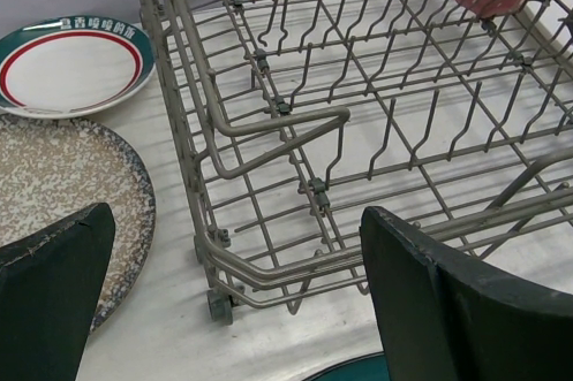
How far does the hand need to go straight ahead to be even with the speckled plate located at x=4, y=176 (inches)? 7.6 in
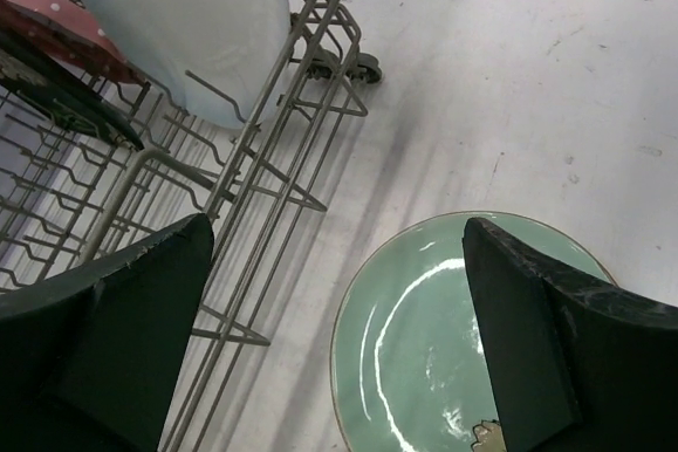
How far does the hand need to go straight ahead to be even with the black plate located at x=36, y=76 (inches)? 9.3 in
